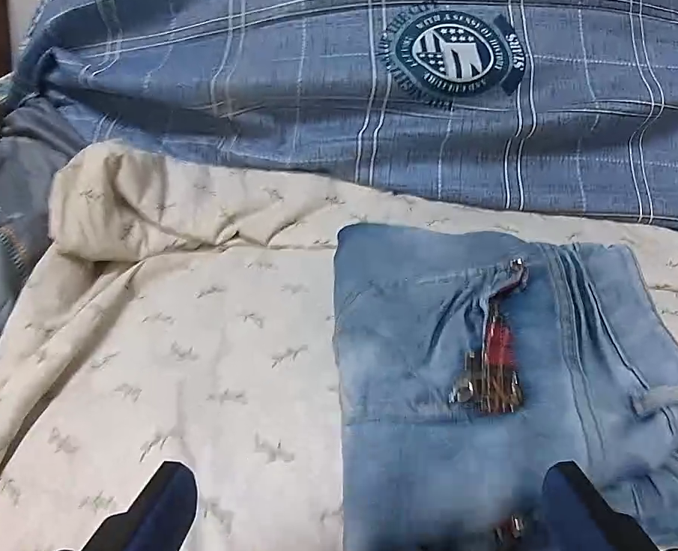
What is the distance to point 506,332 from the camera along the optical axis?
0.725ft

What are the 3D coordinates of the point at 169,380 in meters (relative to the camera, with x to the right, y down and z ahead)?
(-0.111, 0.065, 0.280)

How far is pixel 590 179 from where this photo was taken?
0.45 metres

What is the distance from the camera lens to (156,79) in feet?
1.41

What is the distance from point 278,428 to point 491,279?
14.9 centimetres

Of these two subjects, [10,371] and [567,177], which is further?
[567,177]

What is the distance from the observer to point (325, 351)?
301 millimetres

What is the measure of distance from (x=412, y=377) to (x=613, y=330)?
0.397 feet

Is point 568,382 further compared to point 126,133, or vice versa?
point 126,133

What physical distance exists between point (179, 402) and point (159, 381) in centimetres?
2.6

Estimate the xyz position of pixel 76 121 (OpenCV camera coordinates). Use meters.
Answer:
(-0.309, -0.191, 0.461)

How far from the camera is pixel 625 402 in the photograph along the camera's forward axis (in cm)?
18.8

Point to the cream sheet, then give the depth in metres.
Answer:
[189,365], 0.291 metres

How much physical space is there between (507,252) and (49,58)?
54.4cm

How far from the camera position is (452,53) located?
443mm

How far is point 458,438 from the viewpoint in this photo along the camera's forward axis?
18.5 centimetres

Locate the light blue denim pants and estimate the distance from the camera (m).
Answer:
(503, 402), 0.192 m

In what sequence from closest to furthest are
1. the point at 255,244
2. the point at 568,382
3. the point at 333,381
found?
the point at 568,382, the point at 333,381, the point at 255,244

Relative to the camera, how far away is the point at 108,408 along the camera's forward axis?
0.26 metres
